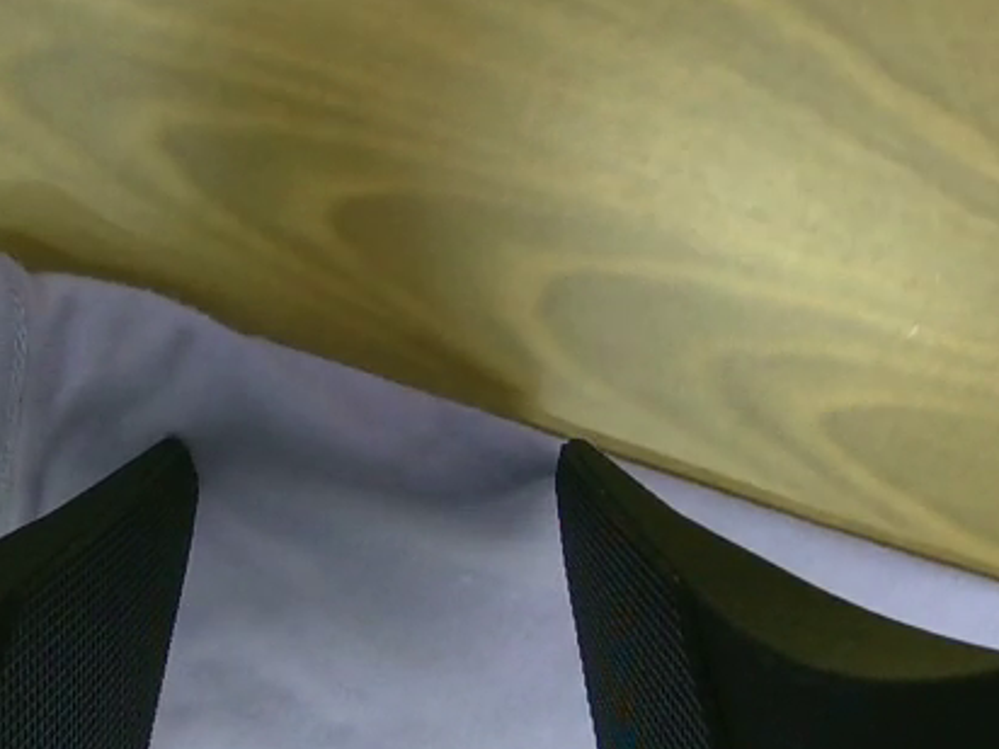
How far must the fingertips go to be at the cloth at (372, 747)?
Close to 6.4 cm.
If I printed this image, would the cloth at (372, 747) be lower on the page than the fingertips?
Yes.
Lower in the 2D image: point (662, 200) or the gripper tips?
In the 2D image, the gripper tips appear lower than point (662, 200).
